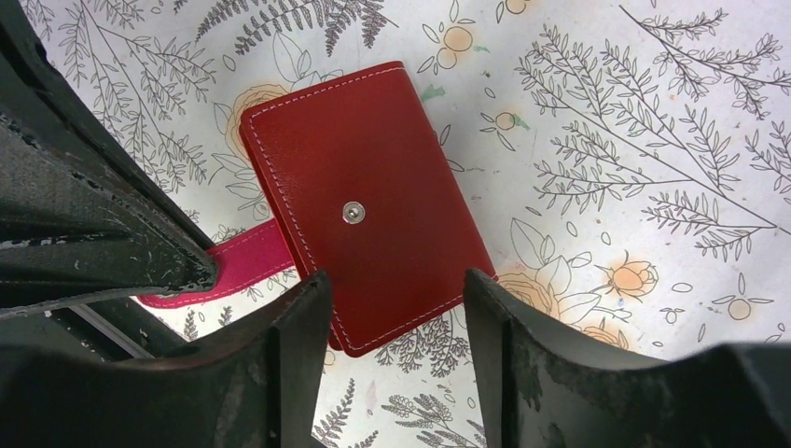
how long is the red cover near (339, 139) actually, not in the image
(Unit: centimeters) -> 10 centimeters
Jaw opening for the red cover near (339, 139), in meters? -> 0.07 meters
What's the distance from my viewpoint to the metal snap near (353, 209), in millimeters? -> 156 millimeters
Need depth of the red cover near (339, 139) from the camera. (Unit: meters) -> 0.16 meters
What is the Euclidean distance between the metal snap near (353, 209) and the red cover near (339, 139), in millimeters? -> 28 millimeters
